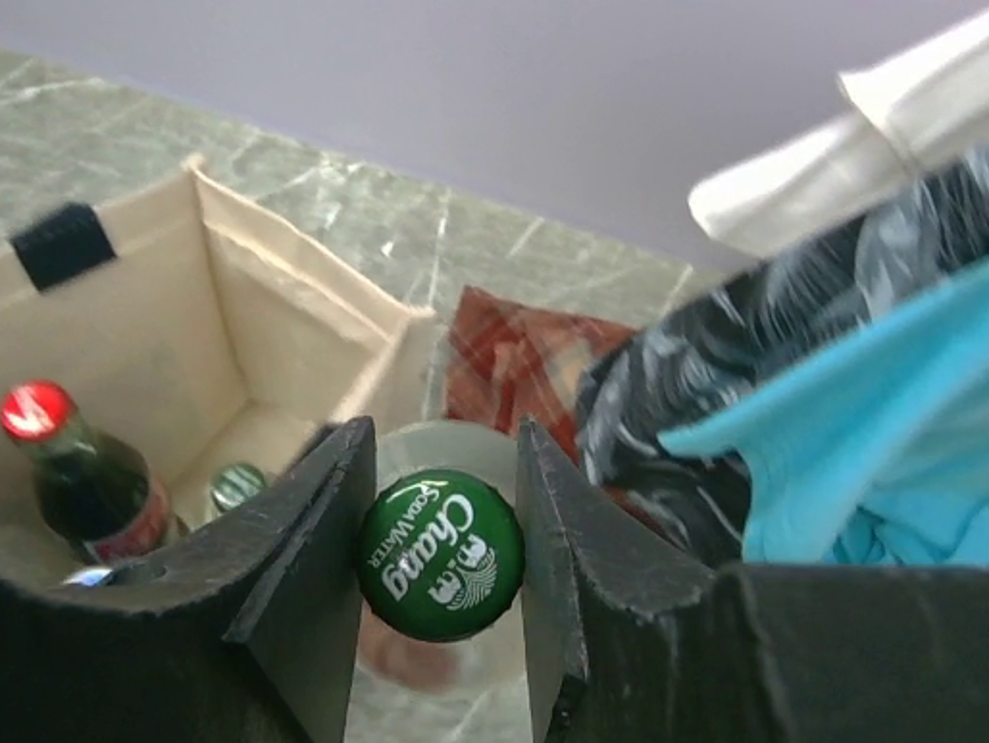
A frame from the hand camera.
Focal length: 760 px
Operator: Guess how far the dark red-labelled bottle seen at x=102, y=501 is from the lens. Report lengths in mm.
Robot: 364
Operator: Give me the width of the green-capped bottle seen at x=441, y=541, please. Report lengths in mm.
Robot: 27
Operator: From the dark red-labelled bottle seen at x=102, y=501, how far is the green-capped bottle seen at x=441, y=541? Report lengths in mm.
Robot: 302
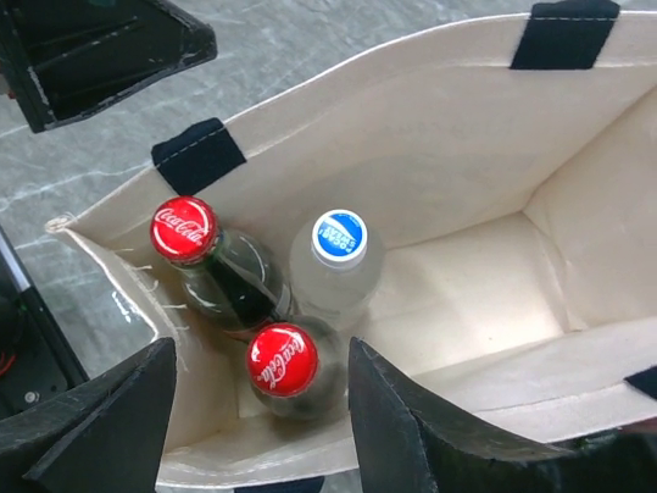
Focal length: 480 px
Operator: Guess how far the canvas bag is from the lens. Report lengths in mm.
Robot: 335
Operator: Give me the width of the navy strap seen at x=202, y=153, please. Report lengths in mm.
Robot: 37
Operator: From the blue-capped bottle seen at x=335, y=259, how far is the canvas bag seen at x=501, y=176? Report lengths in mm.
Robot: 161
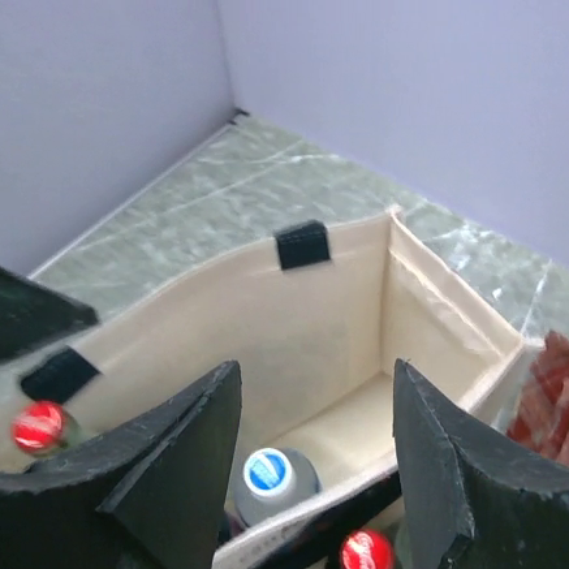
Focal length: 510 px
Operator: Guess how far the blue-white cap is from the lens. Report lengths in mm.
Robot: 322
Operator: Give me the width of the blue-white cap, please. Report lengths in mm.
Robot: 30
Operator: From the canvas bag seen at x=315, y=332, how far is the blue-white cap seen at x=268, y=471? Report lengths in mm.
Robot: 147
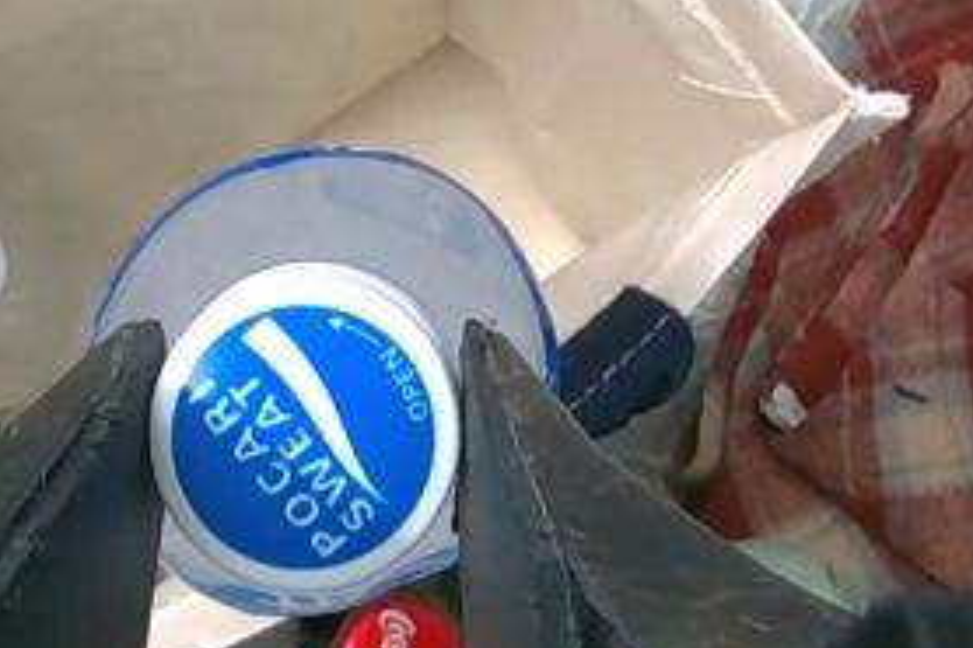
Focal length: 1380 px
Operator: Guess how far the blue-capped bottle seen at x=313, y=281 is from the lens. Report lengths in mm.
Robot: 133
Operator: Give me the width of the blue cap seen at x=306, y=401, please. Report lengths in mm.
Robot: 29
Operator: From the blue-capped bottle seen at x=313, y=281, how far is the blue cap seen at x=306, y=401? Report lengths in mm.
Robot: 12
